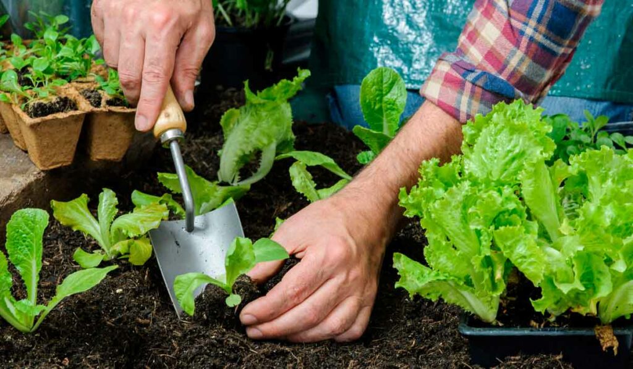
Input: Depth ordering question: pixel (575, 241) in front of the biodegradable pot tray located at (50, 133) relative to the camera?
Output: yes
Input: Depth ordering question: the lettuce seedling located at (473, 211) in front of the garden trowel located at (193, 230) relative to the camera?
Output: yes
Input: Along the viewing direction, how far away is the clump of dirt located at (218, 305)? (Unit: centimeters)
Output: Looks like 99.6 centimeters.
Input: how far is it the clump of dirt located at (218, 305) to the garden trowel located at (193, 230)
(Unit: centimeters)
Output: 10.5 centimeters
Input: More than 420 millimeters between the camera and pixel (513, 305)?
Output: yes
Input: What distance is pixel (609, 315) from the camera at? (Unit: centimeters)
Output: It's roughly 92.3 centimeters from the lens.
